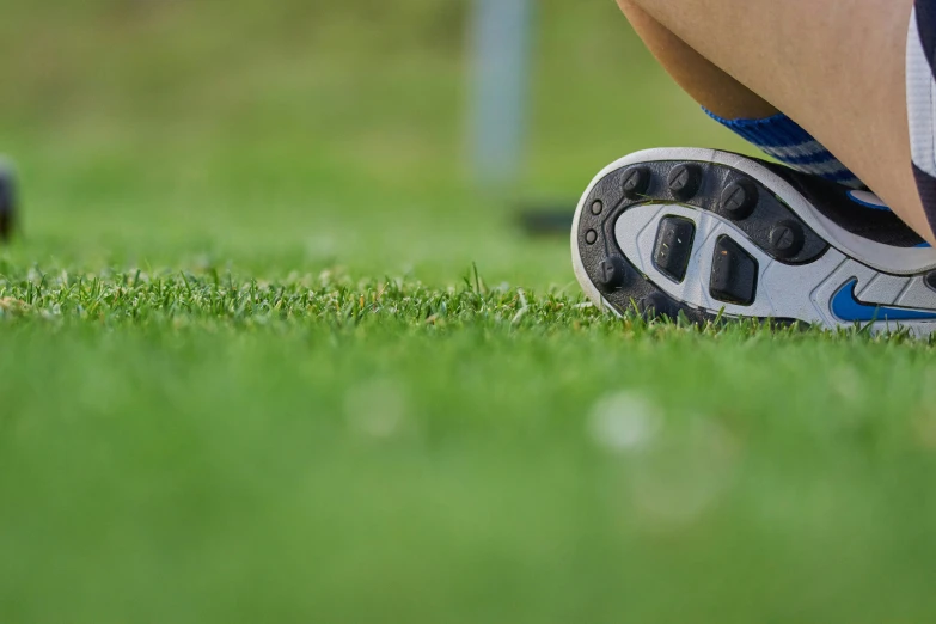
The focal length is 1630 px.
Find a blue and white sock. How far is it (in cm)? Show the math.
Pixel: (791, 147)
Opposite edges: (703, 109), (864, 187)
Apparent size = √((864 - 703)² + (187 - 109)²) = 179 px
True size ≈ 8.5 cm
Distance = focal length · true size / apparent size = 1630 · 8.5 / 179 = 77.4 cm
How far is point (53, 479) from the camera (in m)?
0.615
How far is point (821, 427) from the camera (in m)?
0.642
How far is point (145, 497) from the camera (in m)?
0.610
